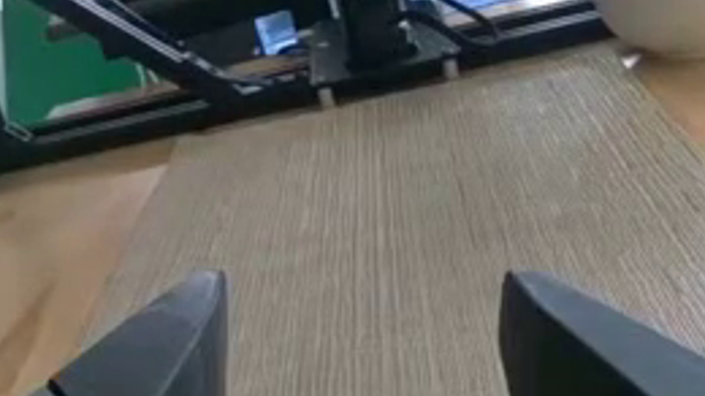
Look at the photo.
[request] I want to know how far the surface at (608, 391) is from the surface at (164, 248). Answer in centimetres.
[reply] 50.4 cm
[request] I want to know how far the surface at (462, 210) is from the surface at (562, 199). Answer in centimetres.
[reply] 5.6 cm
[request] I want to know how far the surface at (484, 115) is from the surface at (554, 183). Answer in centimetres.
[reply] 13.3 cm
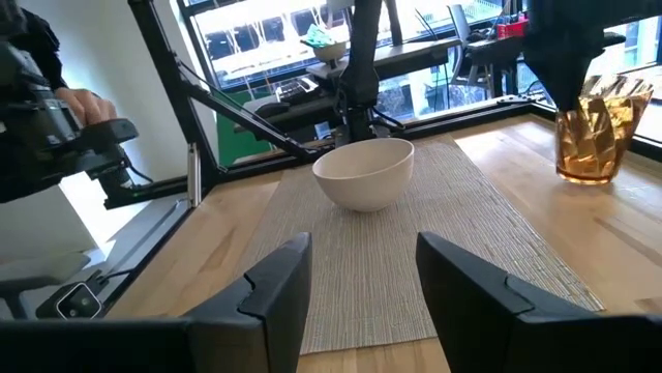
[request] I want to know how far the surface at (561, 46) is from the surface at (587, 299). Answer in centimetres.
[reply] 25.2 cm
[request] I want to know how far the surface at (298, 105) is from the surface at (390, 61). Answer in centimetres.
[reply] 33.3 cm
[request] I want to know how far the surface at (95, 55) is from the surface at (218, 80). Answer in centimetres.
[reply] 103.2 cm
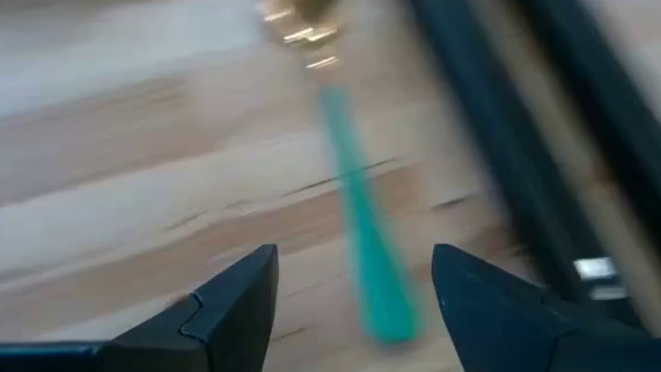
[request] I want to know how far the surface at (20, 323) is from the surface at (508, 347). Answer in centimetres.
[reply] 13.7 cm
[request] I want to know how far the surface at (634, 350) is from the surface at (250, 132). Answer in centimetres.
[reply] 12.9 cm
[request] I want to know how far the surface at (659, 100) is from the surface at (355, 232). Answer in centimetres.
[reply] 15.1 cm
